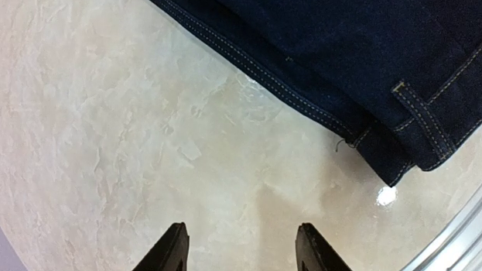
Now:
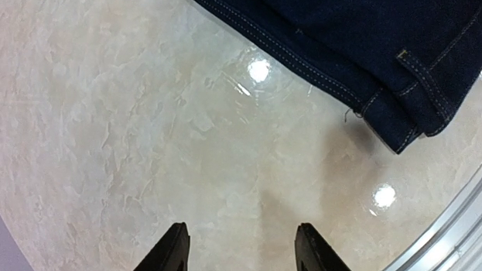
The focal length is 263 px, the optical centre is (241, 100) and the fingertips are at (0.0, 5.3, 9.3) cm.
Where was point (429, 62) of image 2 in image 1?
[430, 94]
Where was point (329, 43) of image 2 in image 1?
[320, 72]
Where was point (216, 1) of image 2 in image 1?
[201, 26]
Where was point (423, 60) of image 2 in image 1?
[422, 93]
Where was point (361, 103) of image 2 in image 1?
[354, 135]
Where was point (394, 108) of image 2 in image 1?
[389, 142]
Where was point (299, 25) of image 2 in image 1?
[289, 53]
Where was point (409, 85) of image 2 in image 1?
[404, 121]
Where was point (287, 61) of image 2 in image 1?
[276, 91]
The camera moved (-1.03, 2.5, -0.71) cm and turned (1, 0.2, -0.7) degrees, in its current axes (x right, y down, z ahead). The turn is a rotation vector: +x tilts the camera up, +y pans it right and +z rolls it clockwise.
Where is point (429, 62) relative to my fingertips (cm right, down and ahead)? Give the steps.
In image 1: (430, 94)
Lens distortion: too large to triangulate
Depth by eye ≈ 14.0 cm
Right of the camera ≈ 12.3 cm
Down from the camera ≈ -2.5 cm
From the fingertips = (right, down, depth) - fingertips = (12.3, -2.5, 14.0) - (0.0, 5.3, 9.3) = (12.3, -7.8, 4.7) cm
Between the fingers? no
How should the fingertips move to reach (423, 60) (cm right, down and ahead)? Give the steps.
In image 1: (422, 93)
Lens distortion: too large to triangulate
Depth by eye ≈ 14.2 cm
Right of the camera ≈ 11.9 cm
Down from the camera ≈ -2.6 cm
From the fingertips = (right, down, depth) - fingertips = (11.9, -2.6, 14.2) - (0.0, 5.3, 9.3) = (11.9, -7.9, 4.9) cm
Between the fingers? no
